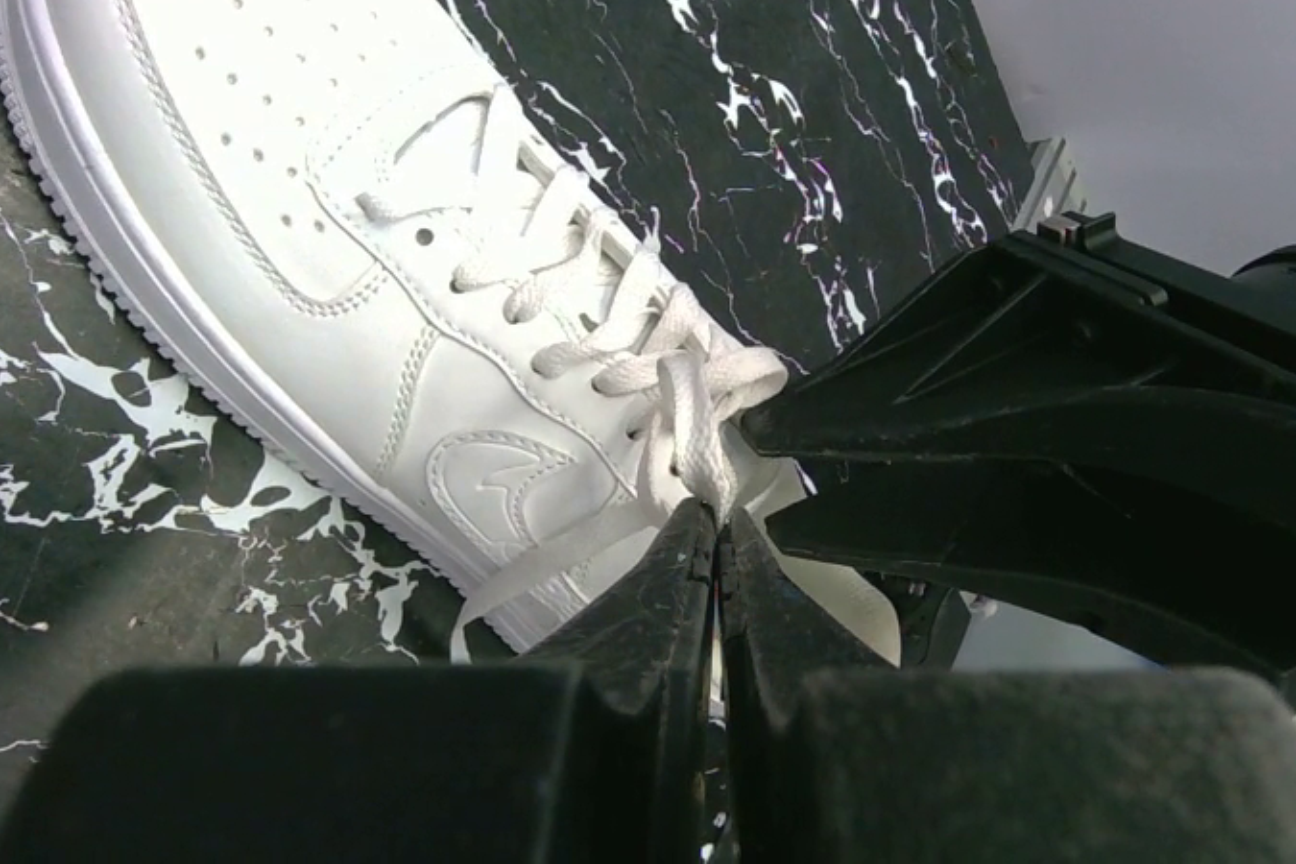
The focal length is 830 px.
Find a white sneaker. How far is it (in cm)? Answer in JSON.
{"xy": [383, 273], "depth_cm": 18.6}
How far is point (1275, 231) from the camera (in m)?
0.60
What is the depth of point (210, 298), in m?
0.19
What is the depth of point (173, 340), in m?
0.20
